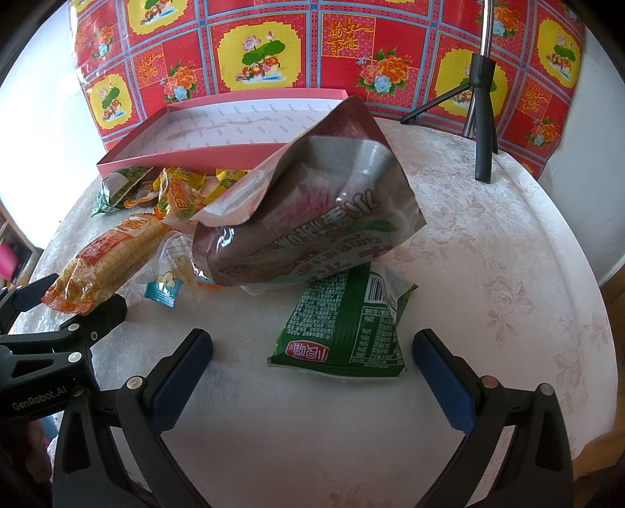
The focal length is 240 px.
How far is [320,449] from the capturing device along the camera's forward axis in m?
0.082

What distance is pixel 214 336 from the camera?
111 millimetres

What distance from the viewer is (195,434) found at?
0.081m

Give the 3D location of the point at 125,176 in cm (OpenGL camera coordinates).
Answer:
(-16.6, 7.5, -15.3)

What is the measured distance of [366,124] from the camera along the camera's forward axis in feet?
0.149

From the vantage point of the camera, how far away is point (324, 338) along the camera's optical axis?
8.8 cm

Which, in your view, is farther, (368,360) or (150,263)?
(150,263)

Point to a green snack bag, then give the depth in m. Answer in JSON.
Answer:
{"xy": [348, 324], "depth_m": 0.088}

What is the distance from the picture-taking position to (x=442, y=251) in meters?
0.145

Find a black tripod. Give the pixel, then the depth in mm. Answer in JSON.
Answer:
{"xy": [483, 117], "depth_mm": 177}

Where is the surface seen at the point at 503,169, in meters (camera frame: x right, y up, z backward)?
(0.249, 0.120, -0.223)

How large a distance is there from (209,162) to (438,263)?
189 millimetres

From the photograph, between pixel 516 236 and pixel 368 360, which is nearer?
pixel 368 360

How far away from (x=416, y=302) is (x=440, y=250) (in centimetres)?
4.6

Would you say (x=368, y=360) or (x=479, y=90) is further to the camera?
(x=479, y=90)

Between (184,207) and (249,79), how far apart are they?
0.251 meters

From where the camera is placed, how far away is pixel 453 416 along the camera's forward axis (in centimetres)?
6.2

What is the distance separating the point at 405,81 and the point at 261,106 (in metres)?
0.198

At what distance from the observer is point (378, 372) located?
3.53 inches
